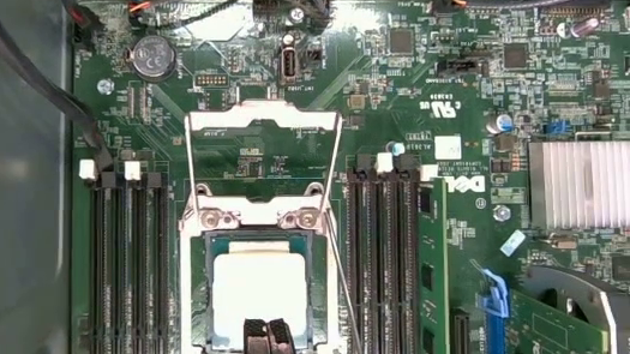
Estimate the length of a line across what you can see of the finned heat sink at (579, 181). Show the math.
Physical size ≈ 4.1 cm
Endpoints: (579, 142), (580, 228)
Size in pixels = √((580 - 579)² + (228 - 142)²) = 86 px
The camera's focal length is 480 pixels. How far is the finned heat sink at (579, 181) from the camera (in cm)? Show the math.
Depth = focal length · physical size / size in pixels = 480 · 4.1 / 86 = 22.9 cm
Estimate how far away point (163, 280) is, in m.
0.226
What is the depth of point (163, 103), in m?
0.233
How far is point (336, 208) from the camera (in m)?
0.231
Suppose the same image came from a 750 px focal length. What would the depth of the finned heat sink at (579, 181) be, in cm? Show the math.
Depth = focal length · physical size / size in pixels = 750 · 4.1 / 86 = 35.8 cm
